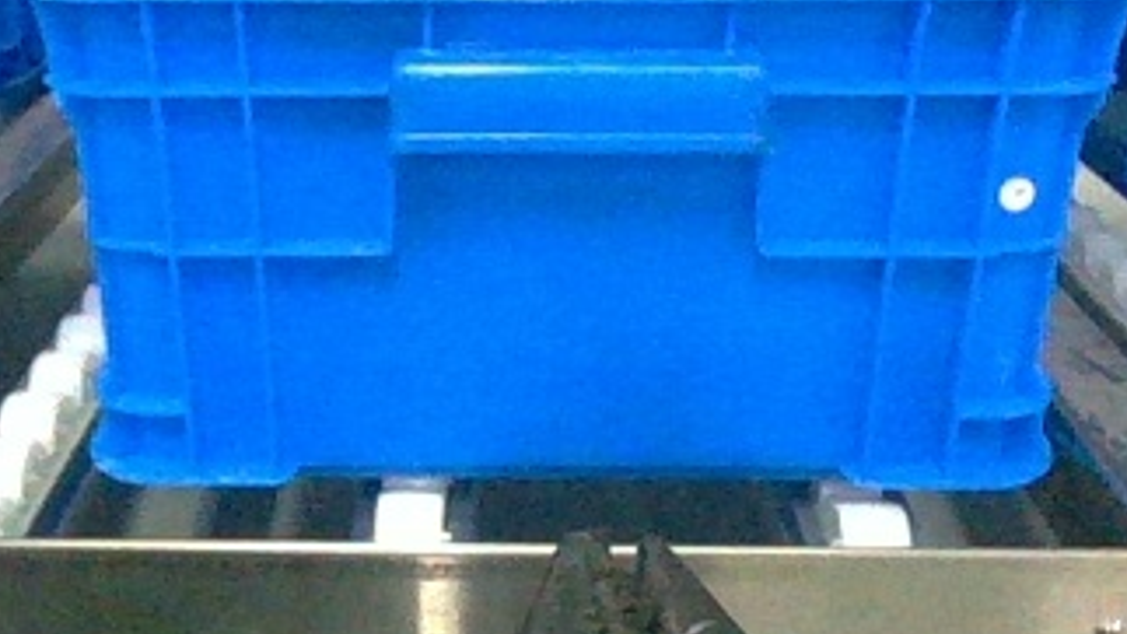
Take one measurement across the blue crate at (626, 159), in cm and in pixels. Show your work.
Real size ≈ 28.9 cm
Edges: (81, 157), (1071, 162)
Apparent size = √((1071 - 81)² + (162 - 157)²) = 990 px
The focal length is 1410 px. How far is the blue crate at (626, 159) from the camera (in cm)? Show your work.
Distance from the camera = focal length · real size / apparent size = 1410 · 28.9 / 990 = 41.2 cm
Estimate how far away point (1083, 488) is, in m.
0.43
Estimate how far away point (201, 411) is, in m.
0.45
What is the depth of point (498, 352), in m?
0.43
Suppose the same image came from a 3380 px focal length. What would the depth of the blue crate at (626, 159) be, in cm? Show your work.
Distance from the camera = focal length · real size / apparent size = 3380 · 28.9 / 990 = 98.7 cm
